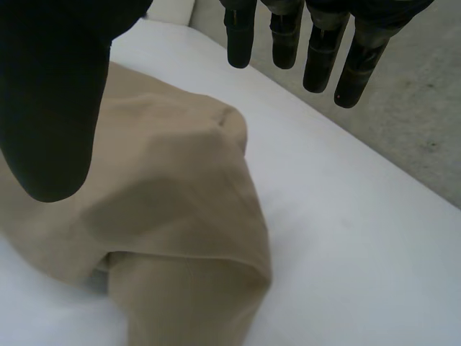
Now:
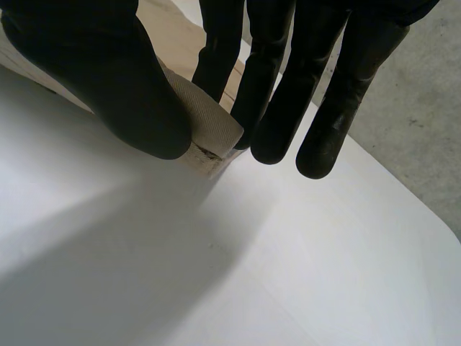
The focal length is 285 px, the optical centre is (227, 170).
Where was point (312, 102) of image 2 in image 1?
[413, 178]
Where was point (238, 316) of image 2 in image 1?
out of view
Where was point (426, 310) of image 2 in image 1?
out of view
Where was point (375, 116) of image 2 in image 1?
out of view
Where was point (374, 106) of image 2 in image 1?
out of view
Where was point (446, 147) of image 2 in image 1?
out of view
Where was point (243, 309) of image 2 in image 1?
out of view
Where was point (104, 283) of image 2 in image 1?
out of view
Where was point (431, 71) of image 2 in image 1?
out of view
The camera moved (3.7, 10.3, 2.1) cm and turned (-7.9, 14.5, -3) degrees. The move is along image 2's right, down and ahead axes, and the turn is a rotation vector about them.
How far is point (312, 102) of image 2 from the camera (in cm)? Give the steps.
Match in image 1: (413, 178)
Lens distortion: small
Corrected for the turn = (413, 178) rotated by (7.9, -14.5, 3) degrees = (324, 147)
Shift in y = 147 − 102 = 45 px
Pixels from centre = 147 − 170 = -23 px
Depth = (focal length × move down − pixels from centre × move ahead) / shift = (285 × 10.3 − (-23) × 2.1) / 45 = (2935.5 − (-48.3)) / 45 = 2983.8 / 45 = 66.3 cm
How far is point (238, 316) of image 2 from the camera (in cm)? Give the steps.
Match in image 1: out of view, so can't triangulate
Depth ≈ 17.8 cm
